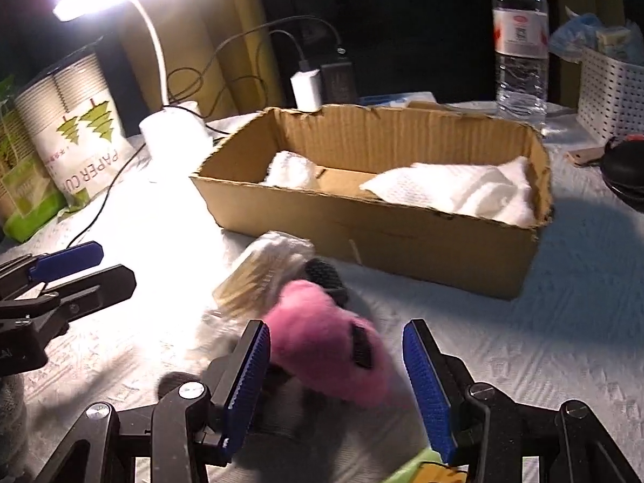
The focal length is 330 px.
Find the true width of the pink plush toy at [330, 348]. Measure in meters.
roughly 0.04 meters
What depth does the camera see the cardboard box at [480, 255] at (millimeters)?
roughly 172 millimeters
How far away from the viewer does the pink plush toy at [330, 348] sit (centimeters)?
roughly 13 centimeters
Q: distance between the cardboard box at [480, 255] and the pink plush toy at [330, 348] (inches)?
roughly 4 inches
